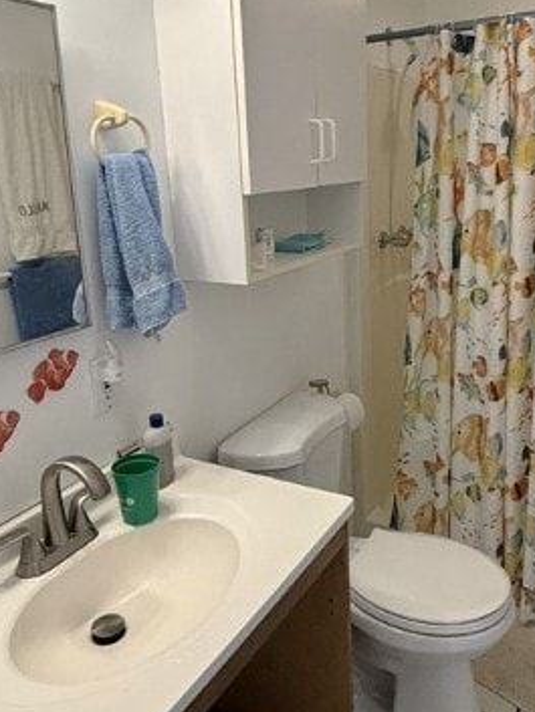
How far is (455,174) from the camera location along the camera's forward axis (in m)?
1.97

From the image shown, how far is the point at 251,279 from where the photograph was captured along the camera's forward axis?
137cm

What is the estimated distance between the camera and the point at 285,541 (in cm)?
116

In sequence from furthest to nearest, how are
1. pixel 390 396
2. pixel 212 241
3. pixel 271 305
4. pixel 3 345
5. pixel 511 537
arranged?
pixel 390 396, pixel 511 537, pixel 271 305, pixel 212 241, pixel 3 345

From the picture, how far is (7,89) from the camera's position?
3.45 ft

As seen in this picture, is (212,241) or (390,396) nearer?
(212,241)

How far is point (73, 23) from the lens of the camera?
115 cm

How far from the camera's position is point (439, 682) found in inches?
64.3

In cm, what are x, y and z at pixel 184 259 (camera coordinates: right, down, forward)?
(-18, -23, 142)

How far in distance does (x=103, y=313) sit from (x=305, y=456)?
67 cm

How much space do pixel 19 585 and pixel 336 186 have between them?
126 cm

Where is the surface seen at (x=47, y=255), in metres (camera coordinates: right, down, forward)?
(-0.40, -0.19, 1.16)

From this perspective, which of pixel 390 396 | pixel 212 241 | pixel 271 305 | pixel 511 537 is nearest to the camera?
pixel 212 241

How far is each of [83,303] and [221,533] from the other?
20.5 inches

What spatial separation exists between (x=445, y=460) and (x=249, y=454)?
92cm

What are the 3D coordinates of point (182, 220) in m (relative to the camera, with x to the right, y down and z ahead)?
(-0.19, -0.31, 1.39)

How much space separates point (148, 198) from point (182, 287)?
0.23 m

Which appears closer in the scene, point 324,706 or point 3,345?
point 3,345

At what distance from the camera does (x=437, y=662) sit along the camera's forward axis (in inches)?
61.7

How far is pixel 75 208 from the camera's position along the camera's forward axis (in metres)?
1.20

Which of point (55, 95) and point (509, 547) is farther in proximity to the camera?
point (509, 547)

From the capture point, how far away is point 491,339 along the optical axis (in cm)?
199

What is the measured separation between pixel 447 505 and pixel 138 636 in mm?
1391
